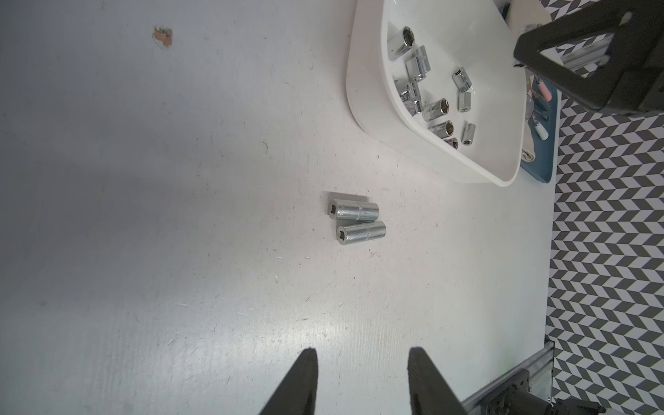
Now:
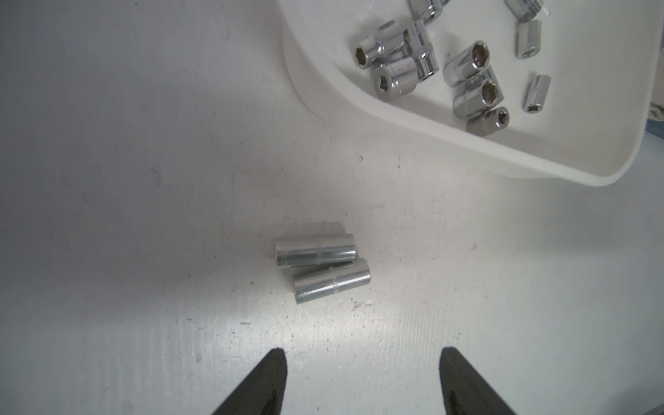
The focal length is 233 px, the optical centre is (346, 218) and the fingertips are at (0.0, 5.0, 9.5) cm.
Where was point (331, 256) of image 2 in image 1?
[365, 215]
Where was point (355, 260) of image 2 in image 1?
[375, 220]
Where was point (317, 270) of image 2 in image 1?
[355, 224]
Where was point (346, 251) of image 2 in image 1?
[373, 213]
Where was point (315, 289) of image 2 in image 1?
[355, 235]
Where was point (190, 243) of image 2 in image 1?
[279, 196]
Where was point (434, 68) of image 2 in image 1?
[420, 110]
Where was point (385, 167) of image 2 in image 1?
[390, 164]
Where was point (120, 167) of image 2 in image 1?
[244, 137]
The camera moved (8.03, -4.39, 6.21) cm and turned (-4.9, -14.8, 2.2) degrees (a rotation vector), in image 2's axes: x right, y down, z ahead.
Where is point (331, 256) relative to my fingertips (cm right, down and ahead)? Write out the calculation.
In image 1: (365, 215)
Lens distortion: small
Without the rotation = (365, 215) rotated by (4.9, 14.8, -2.2) degrees = (428, 192)
Disparity in x = 428 - 331 = 97 px
Pixels from centre = 428 - 346 = 82 px
Depth = (focal length · move right - pixels from centre · move ahead) / disparity = (233 · 8.03 - 82 · 6.21) / 97 = (1870.99 - 509.22) / 97 = 1361.77 / 97 = 14.0 cm
Right of the camera = (x - centre x) · depth / focal length = (331 - 346) · 14.0 / 233 = -0.9 cm
Down from the camera = (y - centre y) · depth / focal length = (256 - 218) · 14.0 / 233 = 2.3 cm
Offset = (right, down, depth) - fingertips = (-0.9, 2.3, 14.0) - (0.0, 5.0, 9.5) = (-0.9, -2.7, 4.5) cm
Between the fingers? no
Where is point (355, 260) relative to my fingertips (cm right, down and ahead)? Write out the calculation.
In image 1: (375, 220)
Lens distortion: small
Without the rotation = (375, 220) rotated by (4.9, 14.8, -2.2) degrees = (440, 197)
Disparity in x = 440 - 355 = 85 px
Pixels from centre = 440 - 346 = 94 px
Depth = (focal length · move right - pixels from centre · move ahead) / disparity = (233 · 8.03 - 94 · 6.21) / 85 = (1870.99 - 583.74) / 85 = 1287.25 / 85 = 15.1 cm
Right of the camera ≈ 0.5 cm
Down from the camera ≈ 2.6 cm
Offset = (right, down, depth) - fingertips = (0.5, 2.6, 15.1) - (0.0, 5.0, 9.5) = (0.5, -2.4, 5.6) cm
Between the fingers? no
